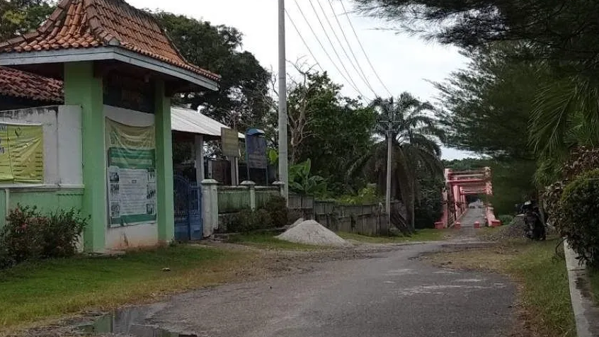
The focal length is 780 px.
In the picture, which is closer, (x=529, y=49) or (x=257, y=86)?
(x=529, y=49)

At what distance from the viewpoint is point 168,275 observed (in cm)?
1135

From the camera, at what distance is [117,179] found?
44.0 feet

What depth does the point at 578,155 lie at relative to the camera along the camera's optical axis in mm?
12253

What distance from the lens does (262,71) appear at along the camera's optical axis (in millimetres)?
38108

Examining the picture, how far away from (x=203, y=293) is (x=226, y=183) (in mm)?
16948

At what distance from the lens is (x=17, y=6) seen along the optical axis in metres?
25.3

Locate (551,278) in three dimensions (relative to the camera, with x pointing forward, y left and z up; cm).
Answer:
(931, -300, -131)

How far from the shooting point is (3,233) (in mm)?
10554

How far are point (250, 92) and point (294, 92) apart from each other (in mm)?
6078

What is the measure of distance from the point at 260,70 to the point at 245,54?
4.16ft

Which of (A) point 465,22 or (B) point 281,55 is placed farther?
(B) point 281,55

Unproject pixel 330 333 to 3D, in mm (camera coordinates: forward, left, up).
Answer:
(6450, -255, -1366)

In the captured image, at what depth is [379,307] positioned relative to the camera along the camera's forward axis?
7754 mm

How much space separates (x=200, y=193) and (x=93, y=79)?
18.2 ft

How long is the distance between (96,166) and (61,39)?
2.15 m

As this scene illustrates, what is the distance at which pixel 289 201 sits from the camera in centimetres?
2386

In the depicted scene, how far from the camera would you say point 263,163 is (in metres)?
24.2

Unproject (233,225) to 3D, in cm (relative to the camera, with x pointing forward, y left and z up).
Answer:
(1908, 163, -140)

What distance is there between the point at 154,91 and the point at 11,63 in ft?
10.1

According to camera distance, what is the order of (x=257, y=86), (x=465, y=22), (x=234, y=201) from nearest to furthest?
(x=465, y=22), (x=234, y=201), (x=257, y=86)

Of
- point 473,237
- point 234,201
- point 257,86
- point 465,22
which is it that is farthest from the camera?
point 257,86

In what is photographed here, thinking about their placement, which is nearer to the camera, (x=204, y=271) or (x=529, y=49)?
(x=529, y=49)
